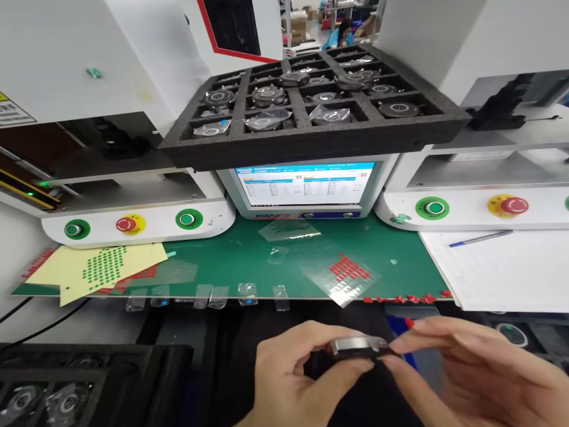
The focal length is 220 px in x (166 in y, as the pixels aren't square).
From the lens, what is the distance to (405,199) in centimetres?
42.7

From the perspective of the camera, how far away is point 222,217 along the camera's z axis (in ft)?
1.492

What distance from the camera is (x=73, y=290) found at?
422mm

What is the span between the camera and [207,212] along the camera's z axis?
0.449 metres

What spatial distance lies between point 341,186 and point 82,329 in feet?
3.172

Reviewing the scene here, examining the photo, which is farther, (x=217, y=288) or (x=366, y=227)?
(x=366, y=227)

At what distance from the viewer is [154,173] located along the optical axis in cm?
50.1

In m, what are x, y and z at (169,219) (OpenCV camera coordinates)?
(-0.246, 0.017, 0.451)

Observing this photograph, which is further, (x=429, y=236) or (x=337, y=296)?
(x=429, y=236)

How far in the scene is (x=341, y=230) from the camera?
468 millimetres

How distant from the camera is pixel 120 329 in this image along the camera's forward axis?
75.0cm

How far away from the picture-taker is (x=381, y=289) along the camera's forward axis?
38.2cm

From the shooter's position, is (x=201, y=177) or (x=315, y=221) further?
(x=315, y=221)

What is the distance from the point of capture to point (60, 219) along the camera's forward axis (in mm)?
452

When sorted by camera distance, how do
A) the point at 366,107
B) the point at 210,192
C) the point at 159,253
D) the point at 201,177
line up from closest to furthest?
the point at 366,107, the point at 201,177, the point at 210,192, the point at 159,253

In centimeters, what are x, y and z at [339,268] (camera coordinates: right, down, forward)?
(10.1, 13.4, 41.2)

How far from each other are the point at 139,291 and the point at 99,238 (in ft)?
0.621

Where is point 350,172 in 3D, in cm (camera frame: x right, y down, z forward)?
(10.4, -8.7, 34.5)

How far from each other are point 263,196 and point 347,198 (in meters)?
0.161

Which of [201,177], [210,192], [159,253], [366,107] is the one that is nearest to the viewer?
[366,107]

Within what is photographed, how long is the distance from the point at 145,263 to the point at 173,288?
0.343ft

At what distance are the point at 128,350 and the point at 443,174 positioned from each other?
2.322 ft

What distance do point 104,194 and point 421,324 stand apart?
2.083 ft
